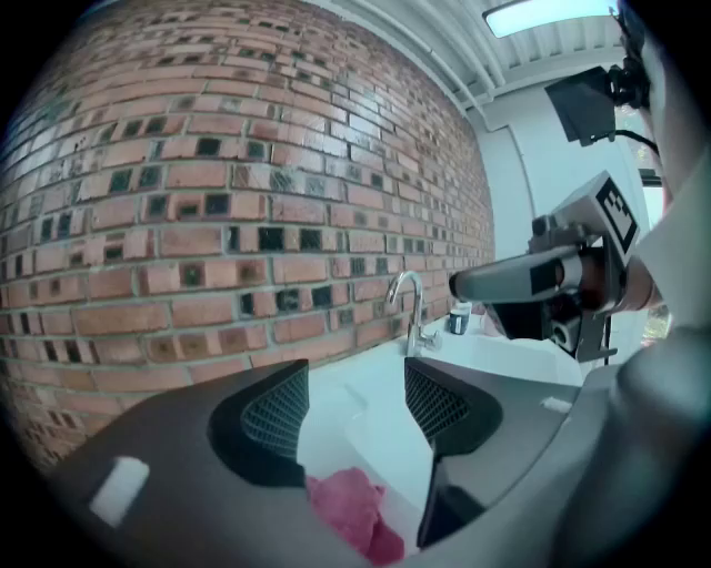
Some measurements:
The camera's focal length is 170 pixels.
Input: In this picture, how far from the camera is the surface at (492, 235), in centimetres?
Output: 115.7 centimetres.
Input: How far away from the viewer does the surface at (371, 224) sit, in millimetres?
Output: 423 millimetres.
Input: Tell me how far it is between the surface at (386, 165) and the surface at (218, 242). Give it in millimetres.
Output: 477 millimetres.
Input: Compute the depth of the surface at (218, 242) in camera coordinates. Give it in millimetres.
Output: 235 millimetres.
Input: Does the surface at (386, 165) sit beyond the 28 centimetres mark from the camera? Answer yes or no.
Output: Yes.
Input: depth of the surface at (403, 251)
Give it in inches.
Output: 19.7 inches.
